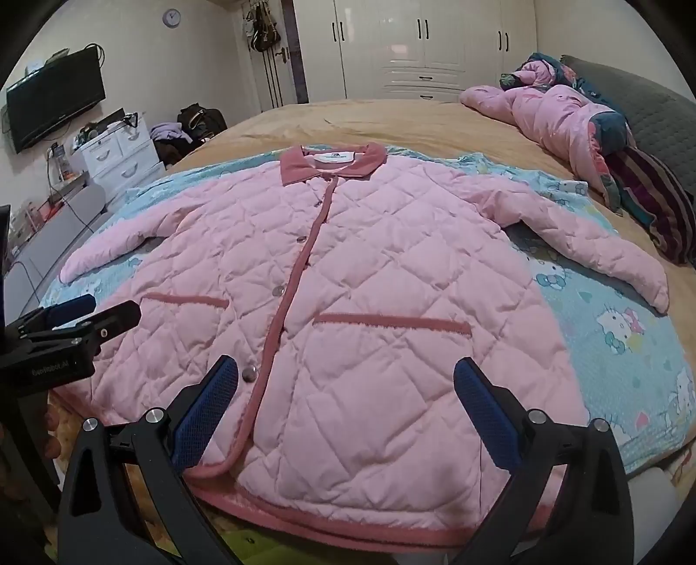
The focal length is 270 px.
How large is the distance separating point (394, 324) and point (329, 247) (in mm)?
141

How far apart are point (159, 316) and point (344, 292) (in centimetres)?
21.5

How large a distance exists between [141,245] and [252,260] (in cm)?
33.9

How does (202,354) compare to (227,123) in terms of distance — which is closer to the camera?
(202,354)

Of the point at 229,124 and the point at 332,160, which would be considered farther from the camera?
the point at 229,124

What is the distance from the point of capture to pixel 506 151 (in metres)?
0.639

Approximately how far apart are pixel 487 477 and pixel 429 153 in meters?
0.667

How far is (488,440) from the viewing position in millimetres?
71

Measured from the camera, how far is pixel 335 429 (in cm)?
16.6

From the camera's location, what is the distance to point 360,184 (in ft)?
1.481

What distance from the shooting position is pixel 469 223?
331 millimetres

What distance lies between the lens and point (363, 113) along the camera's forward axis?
1078mm

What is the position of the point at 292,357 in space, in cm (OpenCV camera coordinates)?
(-4.5, 5.9, 21.4)

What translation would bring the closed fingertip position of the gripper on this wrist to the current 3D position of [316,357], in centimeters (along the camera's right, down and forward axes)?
(-2.5, 2.2, 8.1)

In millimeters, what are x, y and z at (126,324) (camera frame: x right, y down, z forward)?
(-143, 25, 129)

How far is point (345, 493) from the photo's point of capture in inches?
5.40

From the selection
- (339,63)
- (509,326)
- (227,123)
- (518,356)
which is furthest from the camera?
(227,123)

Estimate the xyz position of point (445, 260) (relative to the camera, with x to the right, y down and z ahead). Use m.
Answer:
(0.109, -0.027, 0.279)

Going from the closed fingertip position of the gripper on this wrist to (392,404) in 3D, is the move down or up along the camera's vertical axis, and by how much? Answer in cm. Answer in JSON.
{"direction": "down", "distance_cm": 4.7}

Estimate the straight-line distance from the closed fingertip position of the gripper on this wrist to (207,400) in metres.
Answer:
0.071

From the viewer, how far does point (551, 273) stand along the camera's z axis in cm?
28.8

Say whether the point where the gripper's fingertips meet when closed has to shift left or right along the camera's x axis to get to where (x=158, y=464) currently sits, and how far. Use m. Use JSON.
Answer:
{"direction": "left", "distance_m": 0.048}

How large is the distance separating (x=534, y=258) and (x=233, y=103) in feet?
11.321

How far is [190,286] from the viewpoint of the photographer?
0.289 m

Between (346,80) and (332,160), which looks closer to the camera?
(332,160)

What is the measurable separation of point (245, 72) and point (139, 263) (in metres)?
3.464

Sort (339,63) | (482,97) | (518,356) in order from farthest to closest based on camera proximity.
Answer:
1. (339,63)
2. (482,97)
3. (518,356)
